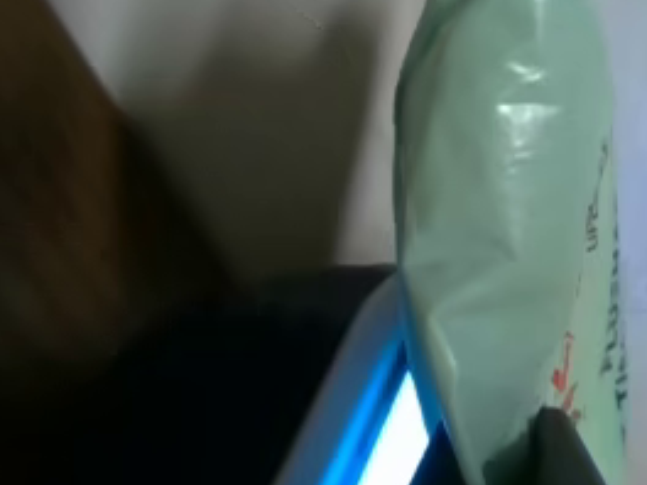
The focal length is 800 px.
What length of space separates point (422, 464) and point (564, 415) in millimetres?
17

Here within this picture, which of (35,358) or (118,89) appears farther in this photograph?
(118,89)

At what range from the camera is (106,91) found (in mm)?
213

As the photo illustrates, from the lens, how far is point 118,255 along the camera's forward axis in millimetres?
207

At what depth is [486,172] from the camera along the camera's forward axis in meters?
0.080

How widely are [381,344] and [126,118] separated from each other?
0.113m

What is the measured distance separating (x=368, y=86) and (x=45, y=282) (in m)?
0.082

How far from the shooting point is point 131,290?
8.24 inches

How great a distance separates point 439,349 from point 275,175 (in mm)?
133

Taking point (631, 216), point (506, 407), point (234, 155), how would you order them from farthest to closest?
point (234, 155) → point (631, 216) → point (506, 407)

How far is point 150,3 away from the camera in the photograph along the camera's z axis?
191 millimetres

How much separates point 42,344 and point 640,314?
139mm

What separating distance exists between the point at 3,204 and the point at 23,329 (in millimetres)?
27

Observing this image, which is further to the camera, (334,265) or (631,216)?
(334,265)

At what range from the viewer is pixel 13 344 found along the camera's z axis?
7.11 inches

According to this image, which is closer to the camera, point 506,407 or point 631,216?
point 506,407

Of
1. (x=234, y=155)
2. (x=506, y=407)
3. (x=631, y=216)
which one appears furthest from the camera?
(x=234, y=155)

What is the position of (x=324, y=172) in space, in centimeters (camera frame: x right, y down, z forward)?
(0.1, -1.8, 20.2)

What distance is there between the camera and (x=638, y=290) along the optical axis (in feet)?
0.622

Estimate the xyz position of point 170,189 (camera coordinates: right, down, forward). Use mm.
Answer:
(-39, -14, 225)

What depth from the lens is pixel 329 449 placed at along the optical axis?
126 millimetres

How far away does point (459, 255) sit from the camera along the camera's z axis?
81mm

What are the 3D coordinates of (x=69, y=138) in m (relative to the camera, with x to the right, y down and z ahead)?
(-0.058, -0.025, 0.201)
